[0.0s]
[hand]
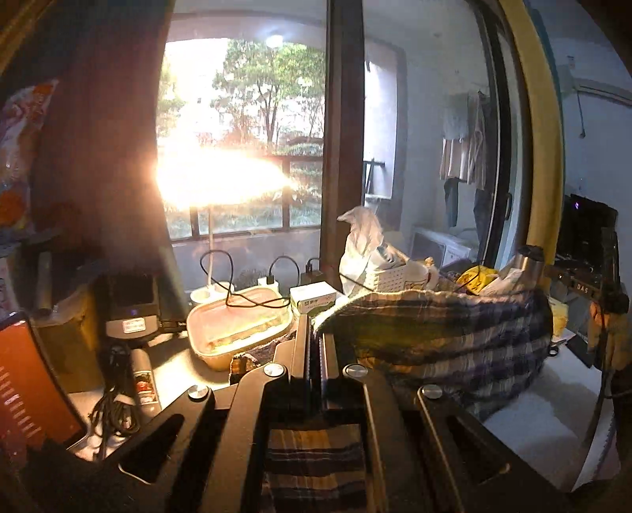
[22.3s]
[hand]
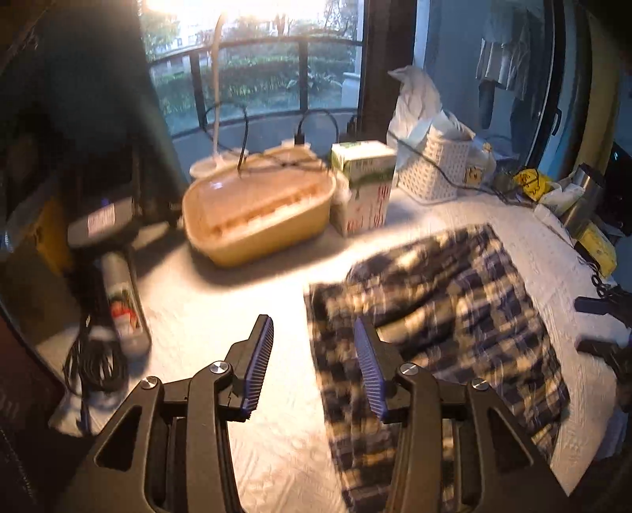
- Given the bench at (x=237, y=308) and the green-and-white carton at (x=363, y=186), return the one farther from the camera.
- the green-and-white carton
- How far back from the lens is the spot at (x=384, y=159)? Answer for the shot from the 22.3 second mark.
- 24.0 cm
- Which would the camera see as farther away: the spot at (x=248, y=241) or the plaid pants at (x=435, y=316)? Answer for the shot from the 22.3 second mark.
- the spot at (x=248, y=241)
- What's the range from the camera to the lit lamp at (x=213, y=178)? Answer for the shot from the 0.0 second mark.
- 27.9 cm
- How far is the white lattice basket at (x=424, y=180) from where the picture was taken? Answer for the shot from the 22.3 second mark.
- 32.7 cm
